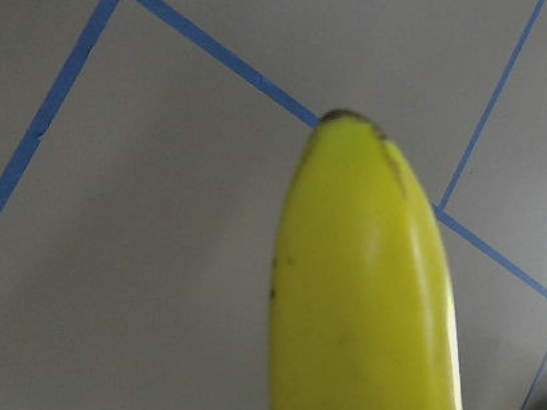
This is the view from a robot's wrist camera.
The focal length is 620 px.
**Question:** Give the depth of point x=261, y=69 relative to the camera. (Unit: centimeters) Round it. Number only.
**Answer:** 44

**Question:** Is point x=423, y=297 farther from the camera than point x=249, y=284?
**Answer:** Nope

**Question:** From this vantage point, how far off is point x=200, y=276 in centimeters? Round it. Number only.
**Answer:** 46

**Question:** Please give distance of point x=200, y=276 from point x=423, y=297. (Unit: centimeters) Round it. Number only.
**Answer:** 32

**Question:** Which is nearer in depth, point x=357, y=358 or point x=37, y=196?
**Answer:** point x=357, y=358

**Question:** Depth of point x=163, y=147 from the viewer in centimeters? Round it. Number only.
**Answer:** 41

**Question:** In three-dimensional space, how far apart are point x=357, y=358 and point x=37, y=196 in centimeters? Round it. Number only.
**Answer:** 28

